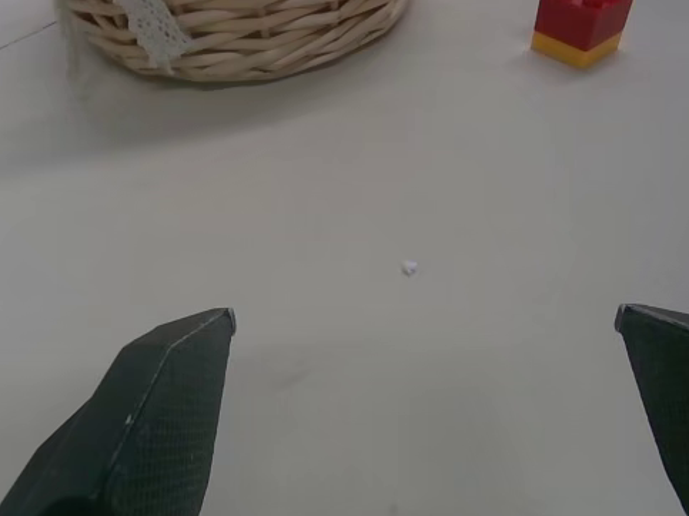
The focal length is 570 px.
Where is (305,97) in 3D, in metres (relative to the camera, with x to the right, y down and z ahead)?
(-0.018, -0.078, 0.277)

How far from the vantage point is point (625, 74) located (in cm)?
28.1

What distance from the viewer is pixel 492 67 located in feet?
0.949

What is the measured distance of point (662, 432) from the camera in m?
0.085

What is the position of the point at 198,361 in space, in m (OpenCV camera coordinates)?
(-0.022, 0.016, 0.085)

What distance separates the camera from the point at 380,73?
0.948 feet

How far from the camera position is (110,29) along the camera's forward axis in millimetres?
279

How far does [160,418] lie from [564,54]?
283 mm

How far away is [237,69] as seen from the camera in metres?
0.276

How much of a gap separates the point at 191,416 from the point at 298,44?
0.741 ft

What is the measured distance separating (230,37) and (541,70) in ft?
0.506

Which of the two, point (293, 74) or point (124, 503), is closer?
point (124, 503)

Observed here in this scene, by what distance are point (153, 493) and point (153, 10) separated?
0.247 metres

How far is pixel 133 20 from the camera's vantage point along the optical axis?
0.867ft

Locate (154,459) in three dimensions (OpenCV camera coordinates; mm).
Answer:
(-22, 24, 65)

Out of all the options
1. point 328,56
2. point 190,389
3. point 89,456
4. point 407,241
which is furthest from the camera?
point 328,56

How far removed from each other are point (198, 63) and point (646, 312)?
0.243 m

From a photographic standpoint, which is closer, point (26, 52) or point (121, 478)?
point (121, 478)

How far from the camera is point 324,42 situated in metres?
0.270

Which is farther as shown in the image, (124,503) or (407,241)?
(407,241)

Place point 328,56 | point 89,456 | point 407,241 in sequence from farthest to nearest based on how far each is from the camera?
point 328,56, point 407,241, point 89,456

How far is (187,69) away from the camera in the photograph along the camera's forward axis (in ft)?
0.917
